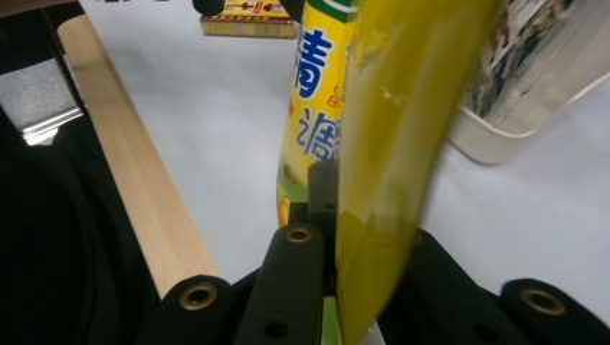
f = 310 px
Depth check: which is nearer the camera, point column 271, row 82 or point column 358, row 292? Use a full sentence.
Of point column 271, row 82 and point column 358, row 292, the lower depth value goes to point column 358, row 292.

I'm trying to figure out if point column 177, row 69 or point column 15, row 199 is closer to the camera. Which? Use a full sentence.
In the comparison between point column 177, row 69 and point column 15, row 199, the closer to the camera is point column 15, row 199.

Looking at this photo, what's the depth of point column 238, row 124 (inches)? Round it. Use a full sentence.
From the look of it, point column 238, row 124 is 12 inches from the camera.

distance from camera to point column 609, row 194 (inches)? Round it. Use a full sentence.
Looking through the camera, point column 609, row 194 is about 10 inches away.

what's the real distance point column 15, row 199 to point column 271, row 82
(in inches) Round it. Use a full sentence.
Measured in 3D, the distance from point column 15, row 199 to point column 271, row 82 is 10 inches.

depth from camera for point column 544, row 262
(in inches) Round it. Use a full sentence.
Looking through the camera, point column 544, row 262 is about 9 inches away.

